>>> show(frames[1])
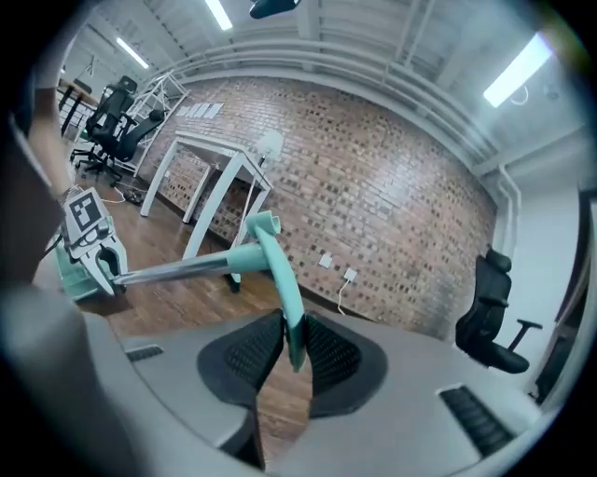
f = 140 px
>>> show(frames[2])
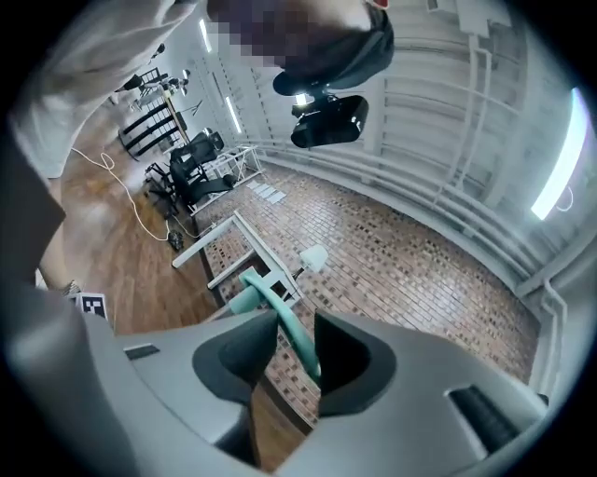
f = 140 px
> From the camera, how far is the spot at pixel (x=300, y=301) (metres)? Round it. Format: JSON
{"result_m": 1.2}
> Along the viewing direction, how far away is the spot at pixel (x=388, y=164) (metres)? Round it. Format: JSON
{"result_m": 1.4}
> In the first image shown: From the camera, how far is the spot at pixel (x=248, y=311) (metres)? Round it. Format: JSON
{"result_m": 0.6}
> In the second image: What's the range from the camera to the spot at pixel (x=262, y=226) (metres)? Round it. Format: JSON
{"result_m": 1.8}
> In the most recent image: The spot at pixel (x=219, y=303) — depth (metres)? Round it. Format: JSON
{"result_m": 1.2}
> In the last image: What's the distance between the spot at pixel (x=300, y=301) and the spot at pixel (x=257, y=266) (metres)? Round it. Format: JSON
{"result_m": 0.6}
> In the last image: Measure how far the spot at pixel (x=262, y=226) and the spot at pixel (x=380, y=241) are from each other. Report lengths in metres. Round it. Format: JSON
{"result_m": 1.4}
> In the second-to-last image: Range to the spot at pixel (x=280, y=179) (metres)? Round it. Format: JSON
{"result_m": 1.2}
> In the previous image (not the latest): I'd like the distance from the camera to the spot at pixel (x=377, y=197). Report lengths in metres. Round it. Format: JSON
{"result_m": 1.2}
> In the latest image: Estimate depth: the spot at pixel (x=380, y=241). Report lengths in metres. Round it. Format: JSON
{"result_m": 1.4}
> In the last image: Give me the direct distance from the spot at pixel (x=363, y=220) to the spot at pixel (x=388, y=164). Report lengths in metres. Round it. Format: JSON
{"result_m": 0.8}
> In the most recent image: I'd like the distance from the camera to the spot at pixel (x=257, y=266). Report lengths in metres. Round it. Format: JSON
{"result_m": 1.5}
